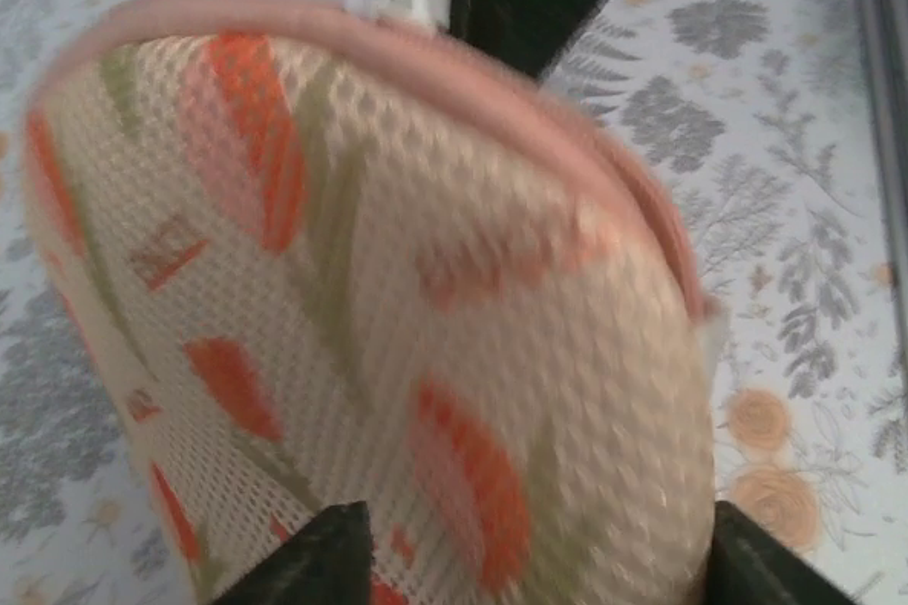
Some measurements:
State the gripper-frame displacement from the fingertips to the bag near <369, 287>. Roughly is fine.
Left: 0.02 m, then up: 0.03 m, then forward: 0.01 m.
